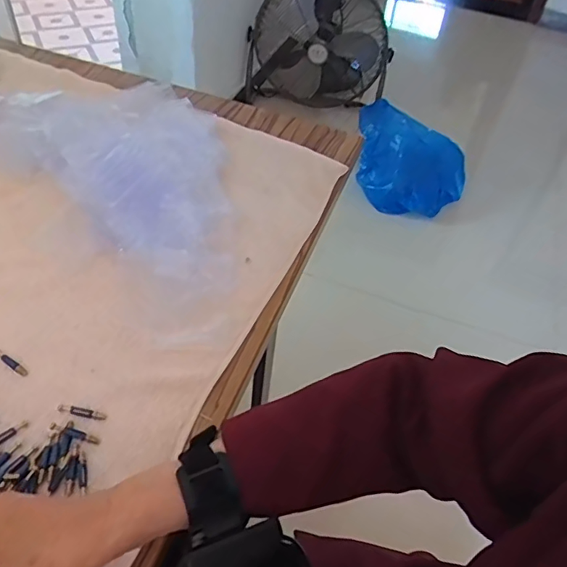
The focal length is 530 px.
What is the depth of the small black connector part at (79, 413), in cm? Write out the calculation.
Edge pixels: (57, 407), (106, 417)
Physical size ~ 4.2 cm
Size in pixels = sqrt((106 - 57)**2 + (417 - 407)**2) = 50 px
Depth = focal length * physical size / size in pixels = 530 * 4.2 / 50 = 44.5 cm
